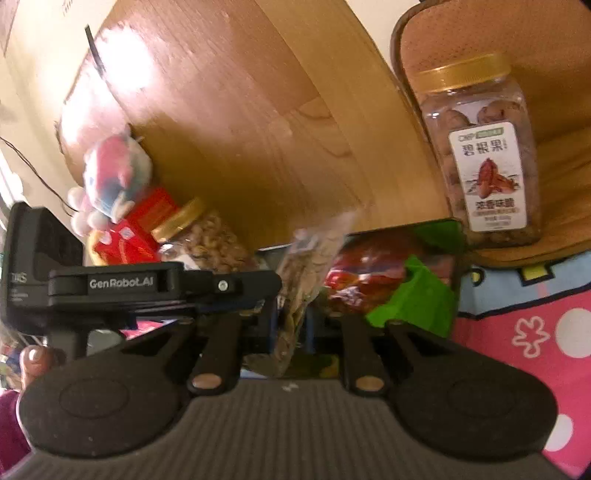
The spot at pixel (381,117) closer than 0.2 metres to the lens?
nope
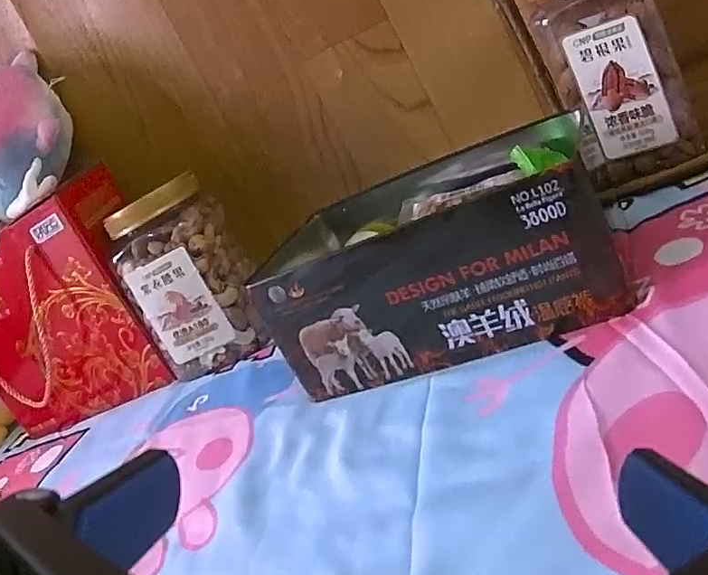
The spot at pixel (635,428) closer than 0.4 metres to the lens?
yep
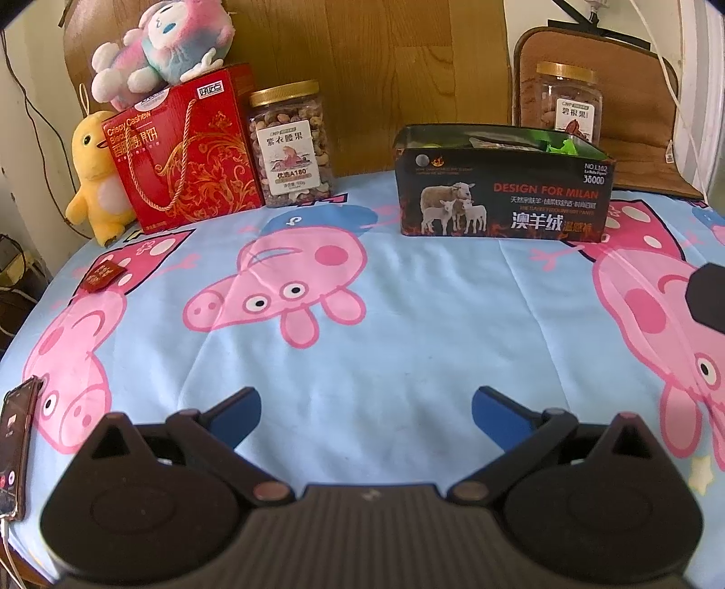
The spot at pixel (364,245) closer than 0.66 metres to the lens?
yep
